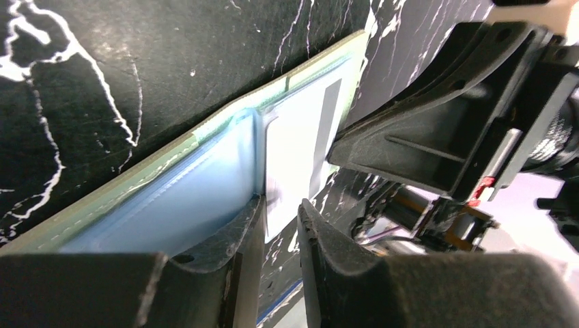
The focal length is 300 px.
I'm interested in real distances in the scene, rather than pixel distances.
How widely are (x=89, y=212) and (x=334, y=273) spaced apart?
6.5 cm

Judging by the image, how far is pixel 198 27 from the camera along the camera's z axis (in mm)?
81

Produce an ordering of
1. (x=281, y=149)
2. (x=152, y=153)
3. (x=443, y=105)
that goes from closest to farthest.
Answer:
(x=152, y=153)
(x=281, y=149)
(x=443, y=105)

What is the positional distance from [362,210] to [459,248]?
0.141 metres

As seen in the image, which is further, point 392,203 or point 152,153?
point 392,203

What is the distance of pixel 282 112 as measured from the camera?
12.1cm

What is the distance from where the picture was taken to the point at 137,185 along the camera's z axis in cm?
8.6

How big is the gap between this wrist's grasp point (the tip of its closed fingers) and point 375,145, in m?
0.069

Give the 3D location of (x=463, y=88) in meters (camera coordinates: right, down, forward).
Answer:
(0.096, -0.042, 0.157)

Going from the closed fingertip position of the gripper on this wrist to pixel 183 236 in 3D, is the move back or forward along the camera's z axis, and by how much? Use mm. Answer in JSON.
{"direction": "back", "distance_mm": 38}

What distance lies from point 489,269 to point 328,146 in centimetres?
13.9

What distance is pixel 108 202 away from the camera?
8.0cm

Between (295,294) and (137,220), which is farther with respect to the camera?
(295,294)

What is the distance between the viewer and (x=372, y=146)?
0.573ft

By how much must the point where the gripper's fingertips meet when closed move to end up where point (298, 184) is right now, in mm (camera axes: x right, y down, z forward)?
(10, -8, 14)

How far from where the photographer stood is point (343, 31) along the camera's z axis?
141 mm

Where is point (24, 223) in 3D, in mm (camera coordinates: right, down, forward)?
(-63, 14, 71)

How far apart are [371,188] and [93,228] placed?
1.121 ft

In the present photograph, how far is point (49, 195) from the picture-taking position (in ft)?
0.236

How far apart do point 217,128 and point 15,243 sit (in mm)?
61

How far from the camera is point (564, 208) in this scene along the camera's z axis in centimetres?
22.1

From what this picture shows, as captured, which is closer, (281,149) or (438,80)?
(281,149)

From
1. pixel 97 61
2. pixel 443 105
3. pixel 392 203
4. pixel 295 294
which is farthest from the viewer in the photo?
pixel 392 203

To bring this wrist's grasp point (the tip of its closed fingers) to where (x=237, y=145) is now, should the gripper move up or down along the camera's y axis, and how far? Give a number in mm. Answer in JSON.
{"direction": "up", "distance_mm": 26}

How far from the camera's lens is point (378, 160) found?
0.589 feet

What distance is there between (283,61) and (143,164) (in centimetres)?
6.5

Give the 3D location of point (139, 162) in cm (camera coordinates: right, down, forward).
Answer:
(-4.3, -0.1, 8.7)
